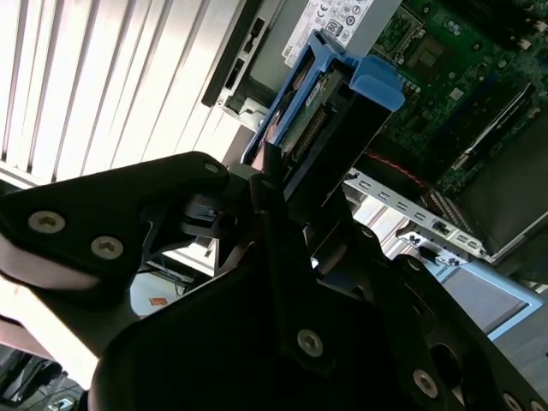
Determine whether the spot at pixel 432,317 is positioned farther from the camera than the spot at pixel 223,355. Reply YES or NO.
YES
Guess how far the spot at pixel 461,192 is from the lens. In mm, please. Use a full sentence.
The depth of the spot at pixel 461,192 is 477 millimeters.
Check: the spot at pixel 459,253 nearer than 200 millimeters to camera? Reply YES or NO.
NO
The spot at pixel 405,12 and the spot at pixel 106,371: distance (mm)? Use a full sentence.
The real-world distance between the spot at pixel 405,12 and the spot at pixel 106,371 is approximately 433 millimeters.
Please compute the straight-line distance between the spot at pixel 455,225 and the spot at pixel 432,317. In mm, please. Use a full sentence.
The spot at pixel 455,225 and the spot at pixel 432,317 are 271 millimeters apart.
If I'm looking through this camera, how far away is the spot at pixel 455,225 (mm)? Use a full sentence.
The spot at pixel 455,225 appears at a camera distance of 336 millimeters.
Estimate the real-world distance between the spot at pixel 461,192 and the spot at pixel 223,355. In mm, please. Use a full sentence.
Going straight from the spot at pixel 461,192 to the spot at pixel 223,355 covers 500 millimeters.
Tell me how far into the scene the spot at pixel 405,12 sits, measured from the camera. In mm, please. Use a full sentence.
Along the camera's viewing axis, the spot at pixel 405,12 is 371 millimeters out.
